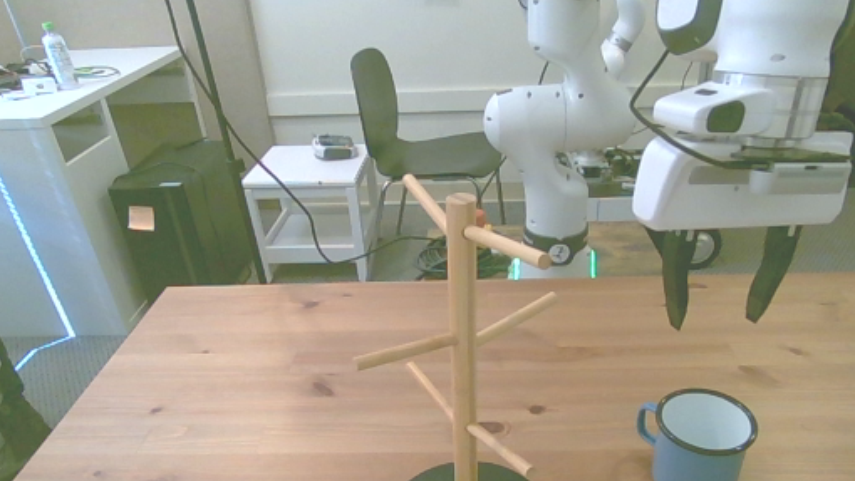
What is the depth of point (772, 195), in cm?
56.8
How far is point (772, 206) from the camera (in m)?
0.57
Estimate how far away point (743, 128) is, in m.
0.52
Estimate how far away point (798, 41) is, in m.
0.49
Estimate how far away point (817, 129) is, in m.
0.57
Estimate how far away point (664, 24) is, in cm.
58.8
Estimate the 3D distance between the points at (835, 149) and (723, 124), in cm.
13.2
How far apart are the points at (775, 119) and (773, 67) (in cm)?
3.8
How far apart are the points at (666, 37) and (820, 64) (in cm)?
13.9
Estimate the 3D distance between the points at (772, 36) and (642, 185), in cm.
14.1
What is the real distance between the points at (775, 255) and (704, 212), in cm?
10.1
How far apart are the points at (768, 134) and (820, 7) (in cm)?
9.2
